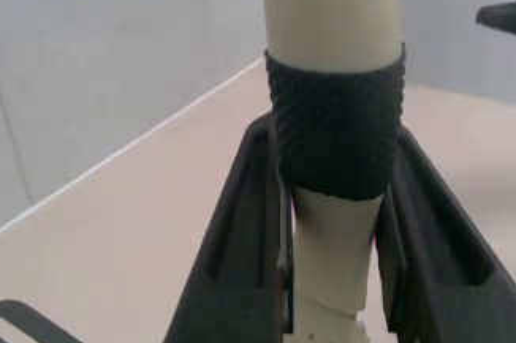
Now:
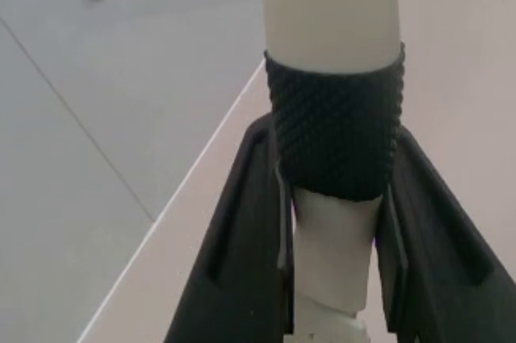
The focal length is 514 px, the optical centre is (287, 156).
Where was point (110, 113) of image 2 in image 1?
[31, 83]
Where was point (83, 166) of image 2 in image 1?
out of view
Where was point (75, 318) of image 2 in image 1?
out of view
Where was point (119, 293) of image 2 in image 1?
out of view
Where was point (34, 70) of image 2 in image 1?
out of view
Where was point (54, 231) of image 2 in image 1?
out of view
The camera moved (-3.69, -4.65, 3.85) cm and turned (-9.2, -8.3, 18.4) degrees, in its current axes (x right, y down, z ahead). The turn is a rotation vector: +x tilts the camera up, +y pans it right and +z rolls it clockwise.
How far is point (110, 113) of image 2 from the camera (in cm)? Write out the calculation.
Match in image 1: (31, 83)
Lens distortion: small
Without the rotation = (31, 83) rotated by (9.2, 8.3, -18.4) degrees = (91, 76)
Disparity in y = 76 - 113 = -37 px
Pixels from centre = 76 - 156 = -80 px
Depth = (focal length * move down - pixels from centre * move ahead) / disparity = (514 * (-4.65) - (-80) * 3.85) / (-37) = (-2390.1 - (-308)) / (-37) = -2082.1 / (-37) = 56.3 cm
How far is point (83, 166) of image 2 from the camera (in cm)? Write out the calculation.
Match in image 1: out of view, so can't triangulate
Depth by eye: about 54.0 cm
